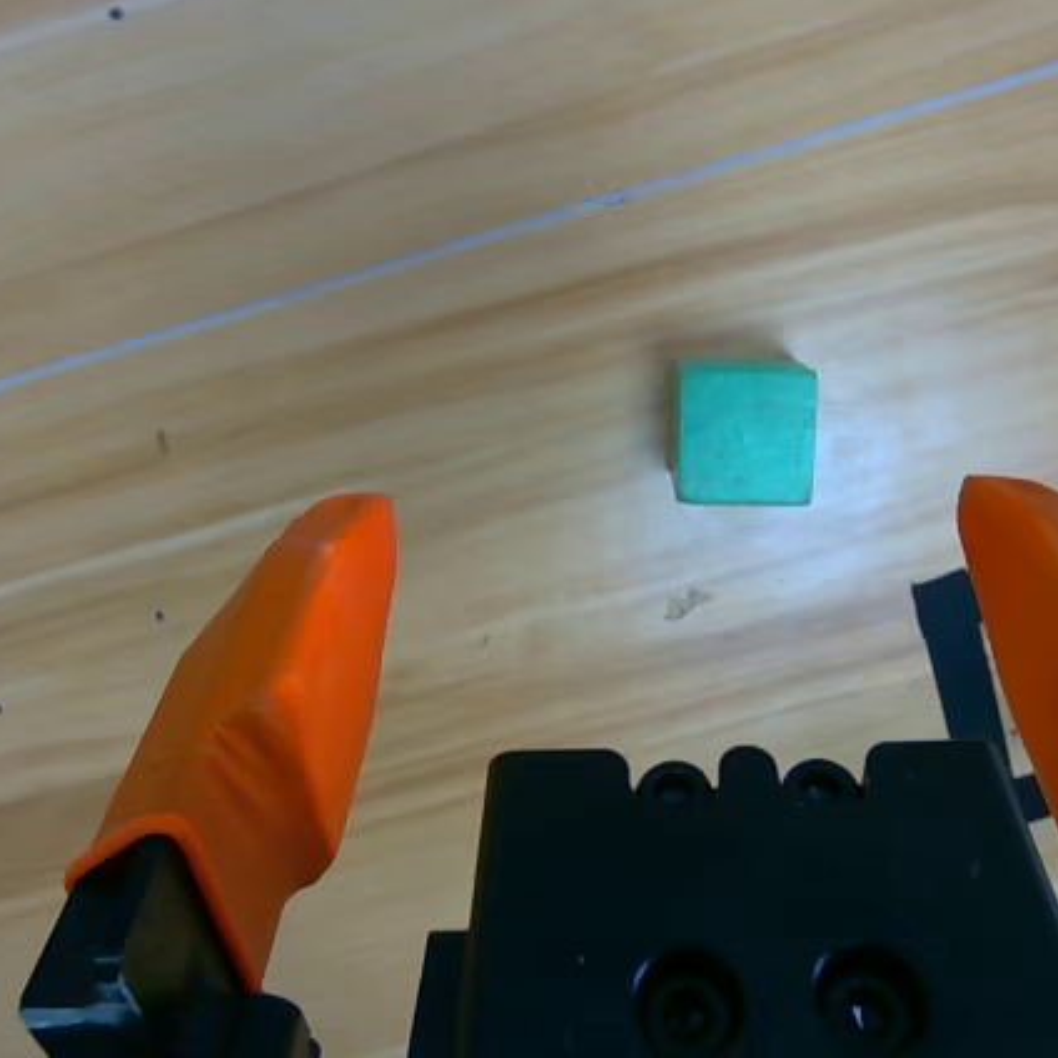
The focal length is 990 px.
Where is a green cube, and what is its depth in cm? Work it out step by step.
Location: (749, 410)
Edges: (744, 502), (748, 359)
Size in pixels = √((748 − 744)² + (502 − 359)²) = 143 px
Physical size ≈ 4.2 cm
Depth = focal length × physical size / size in pixels = 990 × 4.2 / 143 = 29.1 cm
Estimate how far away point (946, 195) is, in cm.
31.3
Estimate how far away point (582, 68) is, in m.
0.30
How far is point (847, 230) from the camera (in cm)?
31.5
